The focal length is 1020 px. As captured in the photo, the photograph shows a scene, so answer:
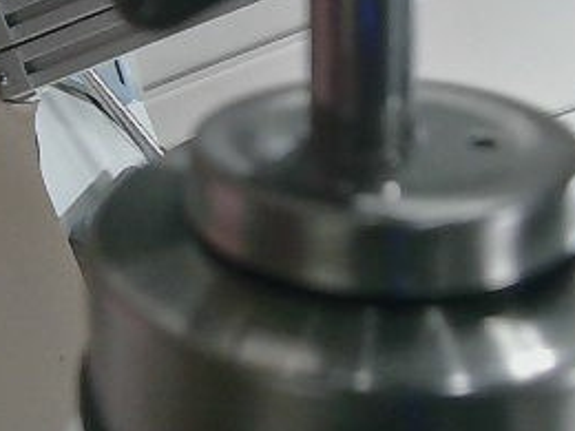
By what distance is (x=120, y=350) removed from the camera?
16.5cm

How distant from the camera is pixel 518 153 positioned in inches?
6.80

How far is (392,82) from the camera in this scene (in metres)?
0.165

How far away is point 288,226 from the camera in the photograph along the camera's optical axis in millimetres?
156

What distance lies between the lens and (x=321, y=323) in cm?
15.2

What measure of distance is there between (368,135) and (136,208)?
0.046m

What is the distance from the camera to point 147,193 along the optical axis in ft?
0.617

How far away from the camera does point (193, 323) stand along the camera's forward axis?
155 mm

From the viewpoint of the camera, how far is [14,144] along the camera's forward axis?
2.120 feet

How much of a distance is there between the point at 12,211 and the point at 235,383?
0.495 m

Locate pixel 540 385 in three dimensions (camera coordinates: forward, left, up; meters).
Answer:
(0.147, -0.035, -0.023)

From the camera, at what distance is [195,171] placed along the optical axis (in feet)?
0.568

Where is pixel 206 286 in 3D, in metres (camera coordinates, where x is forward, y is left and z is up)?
(0.161, 0.013, -0.011)

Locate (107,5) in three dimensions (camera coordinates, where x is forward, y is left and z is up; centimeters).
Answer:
(62.0, 11.2, 13.0)

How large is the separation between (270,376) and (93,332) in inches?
1.66
